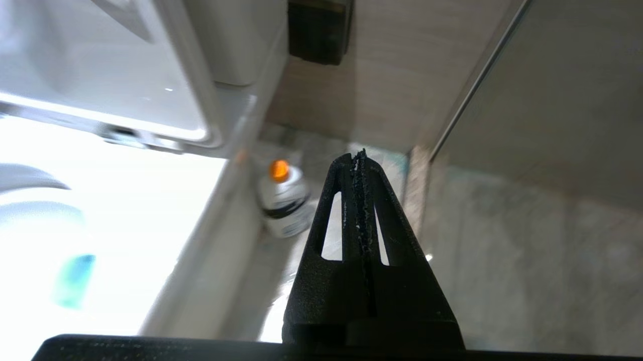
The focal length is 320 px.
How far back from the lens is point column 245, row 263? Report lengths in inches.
27.5 inches.
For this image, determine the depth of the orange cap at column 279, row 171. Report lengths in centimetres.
50.8 centimetres.
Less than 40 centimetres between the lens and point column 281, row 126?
No.
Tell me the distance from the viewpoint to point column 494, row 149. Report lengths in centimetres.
69.8 centimetres.
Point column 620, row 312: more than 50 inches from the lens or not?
No.
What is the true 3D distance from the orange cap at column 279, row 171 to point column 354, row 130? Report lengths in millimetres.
339 millimetres.
